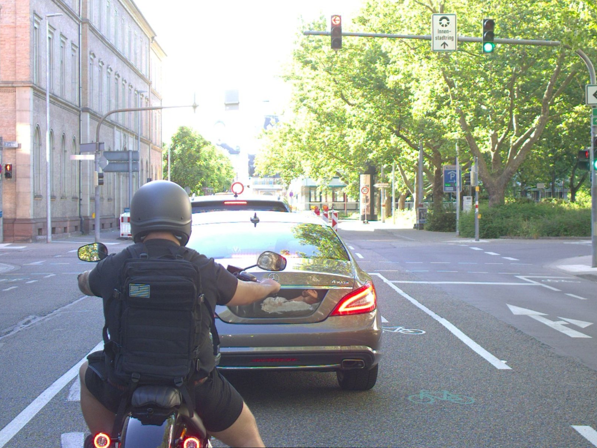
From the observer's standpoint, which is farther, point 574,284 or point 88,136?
point 88,136

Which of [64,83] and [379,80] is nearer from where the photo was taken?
[64,83]

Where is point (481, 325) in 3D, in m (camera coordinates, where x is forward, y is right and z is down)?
(16.11, 2.30, 1.27)

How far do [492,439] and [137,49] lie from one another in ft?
229

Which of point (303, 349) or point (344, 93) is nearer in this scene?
point (303, 349)

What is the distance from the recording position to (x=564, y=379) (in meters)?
11.3

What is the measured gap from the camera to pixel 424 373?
1144 centimetres

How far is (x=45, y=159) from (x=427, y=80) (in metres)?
20.4

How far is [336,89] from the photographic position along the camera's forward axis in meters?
76.3

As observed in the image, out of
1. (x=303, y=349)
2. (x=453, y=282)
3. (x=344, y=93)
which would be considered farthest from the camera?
(x=344, y=93)

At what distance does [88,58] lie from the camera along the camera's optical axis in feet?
196

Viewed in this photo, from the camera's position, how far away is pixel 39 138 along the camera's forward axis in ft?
158

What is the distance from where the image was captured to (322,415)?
30.4 ft

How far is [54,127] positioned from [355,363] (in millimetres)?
43342

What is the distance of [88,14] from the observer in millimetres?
58642

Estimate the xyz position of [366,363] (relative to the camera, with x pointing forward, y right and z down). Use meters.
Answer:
(9.24, 0.49, 1.00)

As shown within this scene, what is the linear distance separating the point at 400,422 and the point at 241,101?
142ft

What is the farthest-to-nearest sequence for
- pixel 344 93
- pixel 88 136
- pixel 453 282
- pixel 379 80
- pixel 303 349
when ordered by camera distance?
pixel 344 93, pixel 379 80, pixel 88 136, pixel 453 282, pixel 303 349

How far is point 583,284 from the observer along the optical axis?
2530 cm

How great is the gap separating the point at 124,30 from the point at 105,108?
29.8 ft

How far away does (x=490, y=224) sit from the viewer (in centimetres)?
5541

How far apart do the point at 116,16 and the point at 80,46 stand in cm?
1070

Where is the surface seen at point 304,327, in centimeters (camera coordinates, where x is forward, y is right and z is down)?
(917, 4, 74)
